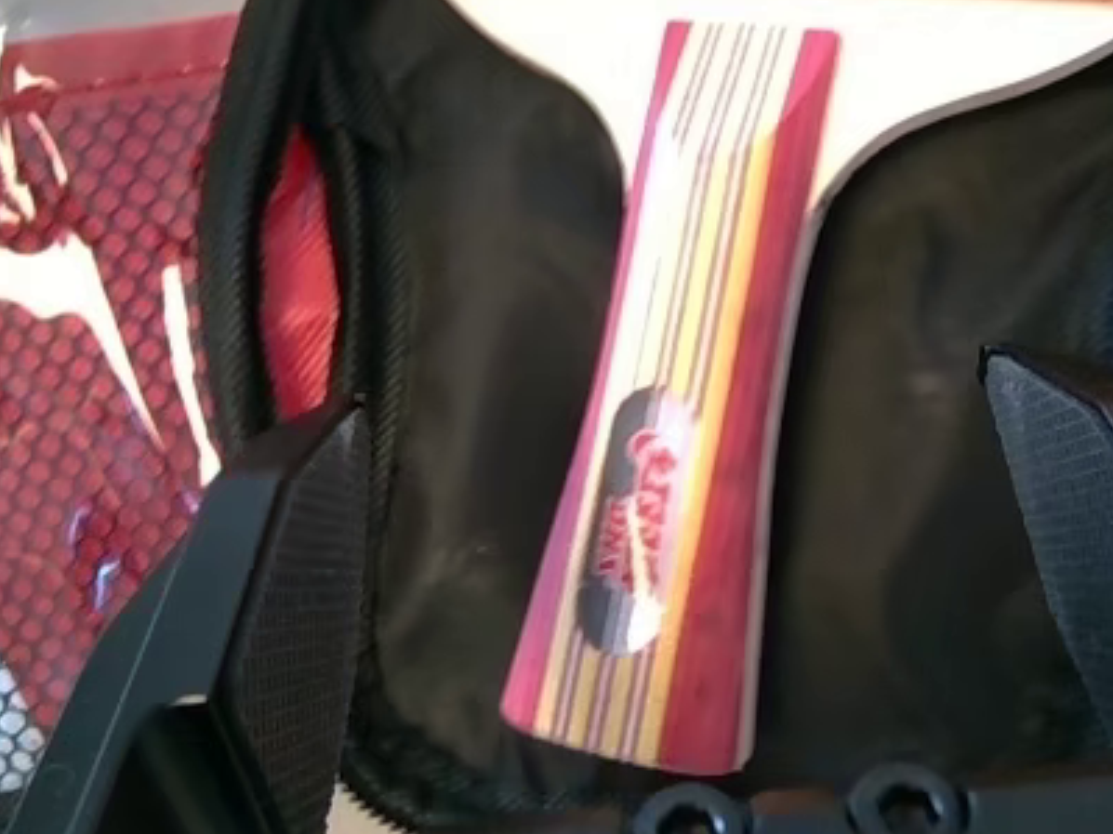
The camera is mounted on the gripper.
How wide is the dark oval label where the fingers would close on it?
About 0.5 inches.
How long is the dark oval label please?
About 1.4 inches.
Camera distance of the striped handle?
About 5.9 inches.
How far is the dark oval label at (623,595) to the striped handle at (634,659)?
About 0.3 inches.
